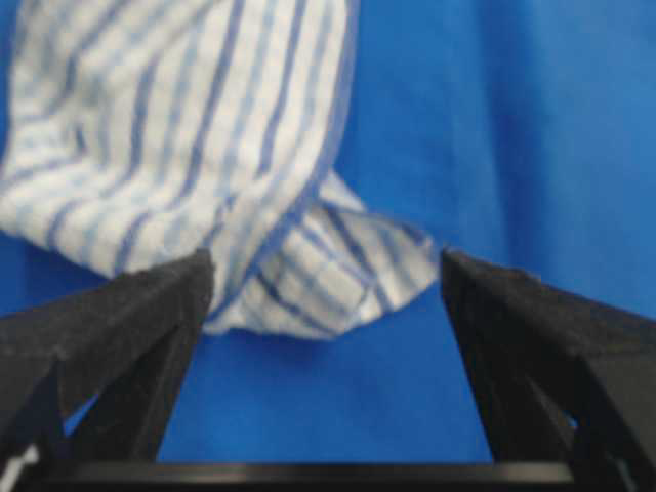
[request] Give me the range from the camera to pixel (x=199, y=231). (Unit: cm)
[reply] Pixel (x=199, y=231) has a depth from the camera of 23.6 cm.
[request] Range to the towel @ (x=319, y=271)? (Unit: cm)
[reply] In camera coordinates, the towel @ (x=319, y=271) has a depth of 23.3 cm.
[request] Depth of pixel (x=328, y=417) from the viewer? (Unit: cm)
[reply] The depth of pixel (x=328, y=417) is 22.5 cm.
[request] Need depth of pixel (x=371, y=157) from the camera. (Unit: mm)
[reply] Measured from the camera, pixel (x=371, y=157) is 272 mm away.
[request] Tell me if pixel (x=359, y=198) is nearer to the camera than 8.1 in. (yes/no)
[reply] no
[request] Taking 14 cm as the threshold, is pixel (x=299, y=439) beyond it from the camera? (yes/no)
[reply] yes
